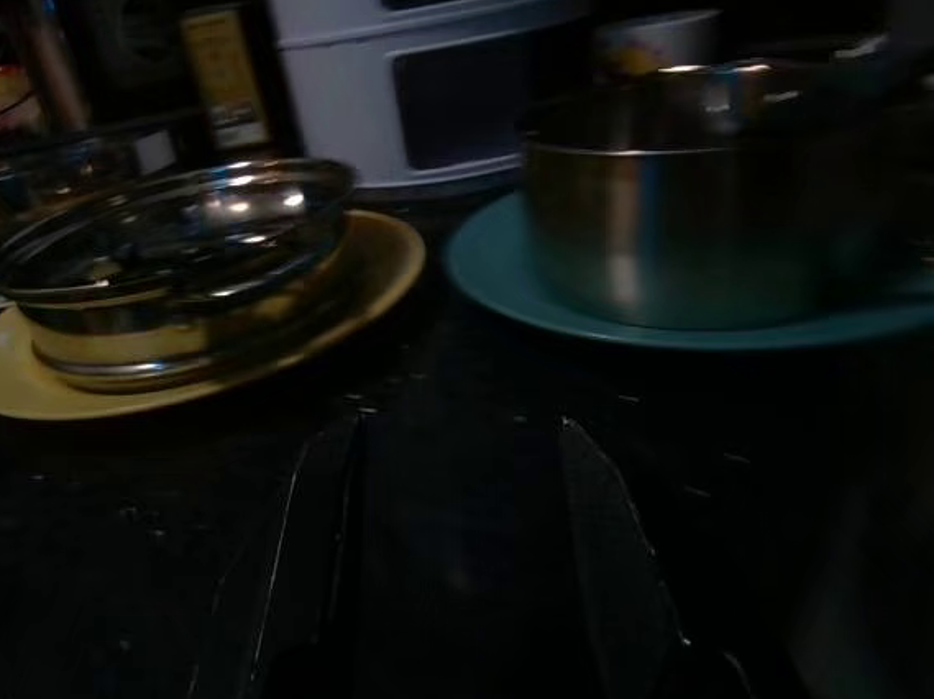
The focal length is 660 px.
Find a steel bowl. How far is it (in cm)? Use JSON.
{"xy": [151, 283], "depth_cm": 23.4}
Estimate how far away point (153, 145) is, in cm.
43.9
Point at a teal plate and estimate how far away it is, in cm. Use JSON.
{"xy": [486, 255], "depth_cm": 31.8}
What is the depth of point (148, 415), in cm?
26.7
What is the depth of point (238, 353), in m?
0.255
